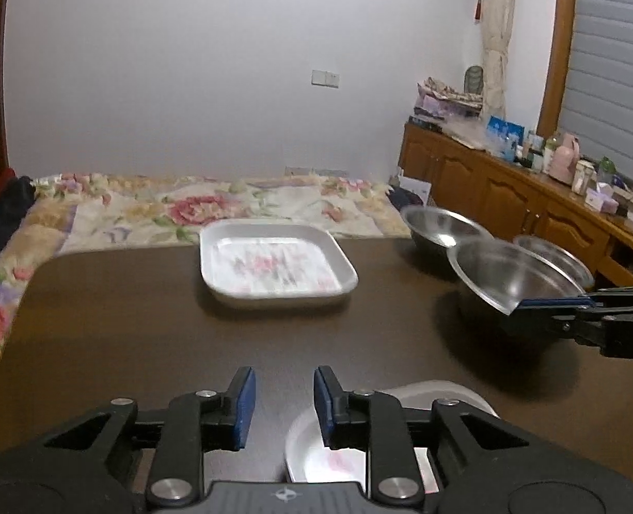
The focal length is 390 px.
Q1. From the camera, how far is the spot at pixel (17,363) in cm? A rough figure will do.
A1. Roughly 22 cm.

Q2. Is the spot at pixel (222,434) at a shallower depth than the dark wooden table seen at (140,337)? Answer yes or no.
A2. yes

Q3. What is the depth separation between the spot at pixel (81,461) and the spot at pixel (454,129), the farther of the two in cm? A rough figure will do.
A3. The spot at pixel (454,129) is 192 cm farther back.

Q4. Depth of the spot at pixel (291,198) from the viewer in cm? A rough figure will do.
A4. Depth: 139 cm.

